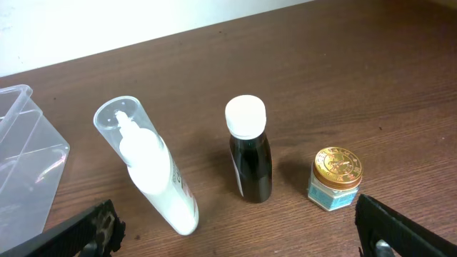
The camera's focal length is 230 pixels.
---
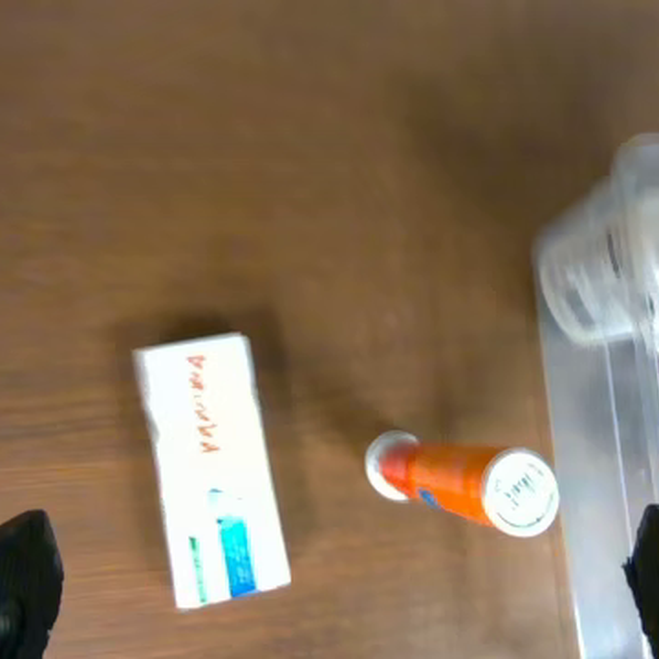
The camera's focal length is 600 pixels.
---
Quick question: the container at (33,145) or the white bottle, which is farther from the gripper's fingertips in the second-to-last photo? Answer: the container
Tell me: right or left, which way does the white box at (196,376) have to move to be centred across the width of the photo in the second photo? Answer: right
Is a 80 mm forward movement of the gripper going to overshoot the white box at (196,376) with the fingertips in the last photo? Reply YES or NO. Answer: NO
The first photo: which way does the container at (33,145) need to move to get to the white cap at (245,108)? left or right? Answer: right
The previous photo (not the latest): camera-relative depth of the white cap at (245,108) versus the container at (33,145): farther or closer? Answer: closer
